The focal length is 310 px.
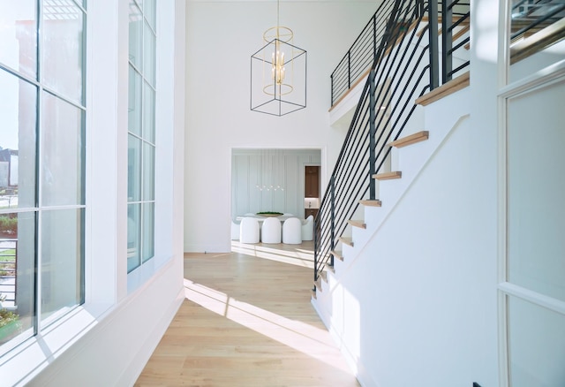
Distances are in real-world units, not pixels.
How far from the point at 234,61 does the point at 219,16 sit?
99 cm

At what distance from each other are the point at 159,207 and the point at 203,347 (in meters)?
1.35

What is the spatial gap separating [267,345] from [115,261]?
1435mm

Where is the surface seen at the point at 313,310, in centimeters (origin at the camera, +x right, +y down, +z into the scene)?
(34, 126, 331)

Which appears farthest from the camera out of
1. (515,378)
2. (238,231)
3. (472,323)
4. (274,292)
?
(238,231)

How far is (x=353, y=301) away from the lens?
2203 millimetres

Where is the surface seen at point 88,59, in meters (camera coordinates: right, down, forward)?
(-1.09, -0.75, 1.73)

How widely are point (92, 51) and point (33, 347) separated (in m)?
1.50

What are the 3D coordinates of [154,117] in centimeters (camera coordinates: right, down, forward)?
(-124, -74, 299)

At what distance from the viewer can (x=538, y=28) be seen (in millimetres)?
651

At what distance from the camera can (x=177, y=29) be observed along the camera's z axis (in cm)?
318

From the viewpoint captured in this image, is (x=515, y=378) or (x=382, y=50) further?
(x=382, y=50)

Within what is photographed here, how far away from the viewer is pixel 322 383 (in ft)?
6.70

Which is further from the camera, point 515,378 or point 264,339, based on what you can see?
point 264,339

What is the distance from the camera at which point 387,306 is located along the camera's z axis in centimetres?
170

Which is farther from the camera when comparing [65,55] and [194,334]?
[194,334]

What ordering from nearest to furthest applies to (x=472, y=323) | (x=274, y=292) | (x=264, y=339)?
(x=472, y=323) < (x=264, y=339) < (x=274, y=292)

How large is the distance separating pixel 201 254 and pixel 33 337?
503 centimetres

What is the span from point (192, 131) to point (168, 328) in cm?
445

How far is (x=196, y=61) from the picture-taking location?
6.36m

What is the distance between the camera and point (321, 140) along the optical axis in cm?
638

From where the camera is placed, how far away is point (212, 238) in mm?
6422

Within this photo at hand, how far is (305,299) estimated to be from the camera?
11.9ft
